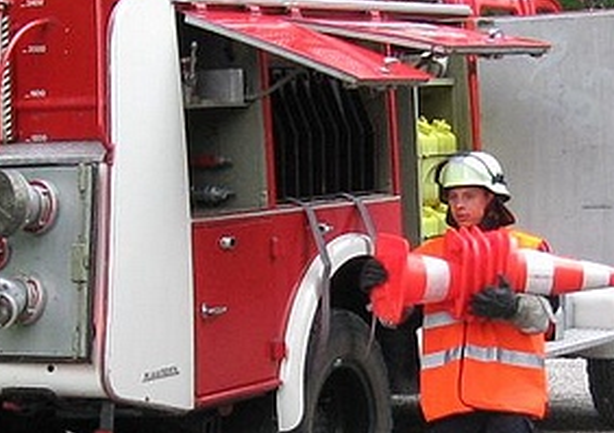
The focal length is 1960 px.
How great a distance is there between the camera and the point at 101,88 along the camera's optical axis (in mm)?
6911

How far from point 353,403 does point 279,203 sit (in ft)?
3.58

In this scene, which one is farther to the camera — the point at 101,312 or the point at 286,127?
the point at 286,127

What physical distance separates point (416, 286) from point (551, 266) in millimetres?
553

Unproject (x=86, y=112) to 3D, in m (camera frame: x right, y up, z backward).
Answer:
(-0.80, 0.38, -7.07)

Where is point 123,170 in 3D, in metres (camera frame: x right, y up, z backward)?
(-0.64, 0.16, -6.84)

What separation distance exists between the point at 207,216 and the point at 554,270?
131cm

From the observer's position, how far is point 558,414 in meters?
11.7

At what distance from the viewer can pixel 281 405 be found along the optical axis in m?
7.78

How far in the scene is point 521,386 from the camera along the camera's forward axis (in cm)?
713

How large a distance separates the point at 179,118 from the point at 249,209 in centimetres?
72

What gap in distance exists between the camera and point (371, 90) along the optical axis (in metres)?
8.89

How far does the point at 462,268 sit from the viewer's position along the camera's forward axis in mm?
7094

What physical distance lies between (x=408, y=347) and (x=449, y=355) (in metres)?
2.07

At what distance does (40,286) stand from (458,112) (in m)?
3.87

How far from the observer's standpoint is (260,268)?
7741 mm

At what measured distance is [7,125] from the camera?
724cm

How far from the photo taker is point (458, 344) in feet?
23.5

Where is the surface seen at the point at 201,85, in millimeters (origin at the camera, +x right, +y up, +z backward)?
(-410, 509, -7636)
